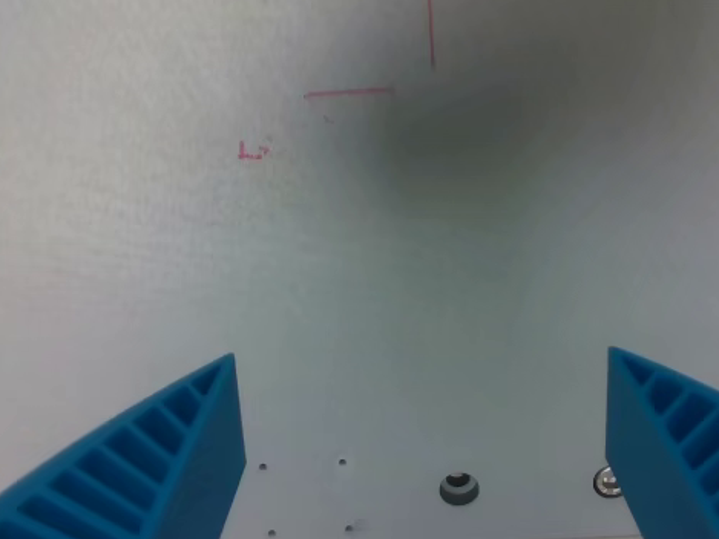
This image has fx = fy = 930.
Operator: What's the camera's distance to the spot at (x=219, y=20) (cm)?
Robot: 37.8 centimetres
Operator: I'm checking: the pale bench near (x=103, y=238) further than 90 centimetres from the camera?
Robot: no
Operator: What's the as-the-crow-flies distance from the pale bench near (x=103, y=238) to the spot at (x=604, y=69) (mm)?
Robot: 225 millimetres
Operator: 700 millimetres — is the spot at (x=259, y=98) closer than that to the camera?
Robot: yes
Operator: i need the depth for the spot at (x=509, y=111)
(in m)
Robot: 0.388 metres
